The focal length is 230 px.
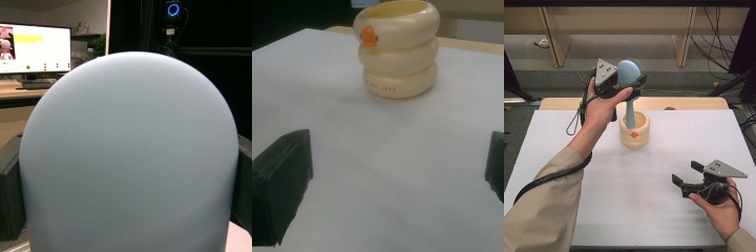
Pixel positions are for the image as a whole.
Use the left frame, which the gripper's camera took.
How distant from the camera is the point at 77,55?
529.0cm

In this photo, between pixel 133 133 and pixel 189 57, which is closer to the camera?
pixel 133 133

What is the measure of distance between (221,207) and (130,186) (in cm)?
3.3

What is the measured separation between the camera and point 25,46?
1.631m

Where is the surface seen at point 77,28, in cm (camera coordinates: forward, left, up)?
(555.2, 121.9, 241.8)

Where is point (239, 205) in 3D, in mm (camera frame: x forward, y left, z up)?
(85, -40, -29)

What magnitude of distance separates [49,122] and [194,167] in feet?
0.155

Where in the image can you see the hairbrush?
[127, 157]

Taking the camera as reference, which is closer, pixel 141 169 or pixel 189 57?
pixel 141 169

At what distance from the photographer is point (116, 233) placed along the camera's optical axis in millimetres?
69

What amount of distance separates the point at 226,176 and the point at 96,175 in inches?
1.68

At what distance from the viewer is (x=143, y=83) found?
0.073 meters

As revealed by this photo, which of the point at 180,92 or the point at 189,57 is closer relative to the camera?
the point at 180,92

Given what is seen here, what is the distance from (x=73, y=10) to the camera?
5525mm

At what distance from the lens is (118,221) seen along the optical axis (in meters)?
0.069

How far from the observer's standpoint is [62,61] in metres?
1.858

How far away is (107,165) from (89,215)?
0.66 inches

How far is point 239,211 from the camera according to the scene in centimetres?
8.5
